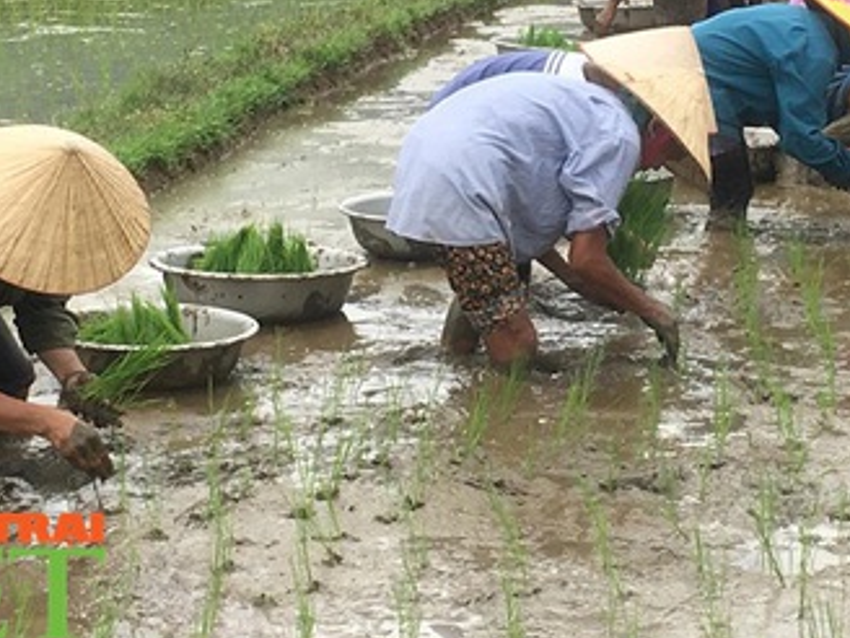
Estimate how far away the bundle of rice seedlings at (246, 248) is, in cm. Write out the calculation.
Edges: (191, 261), (316, 261)
Physical size ~ 32.4 cm
Size in pixels = 316 - 191 = 125 px
Focal length ~ 2150 px
Depth = focal length * physical size / size in pixels = 2150 * 32.4 / 125 = 557.3 cm
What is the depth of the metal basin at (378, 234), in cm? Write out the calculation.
Edges: (342, 202), (440, 261)
Physical size ~ 33.6 cm
Size in pixels = sqrt((440 - 342)**2 + (261 - 202)**2) = 114 px
Depth = focal length * physical size / size in pixels = 2150 * 33.6 / 114 = 633.7 cm
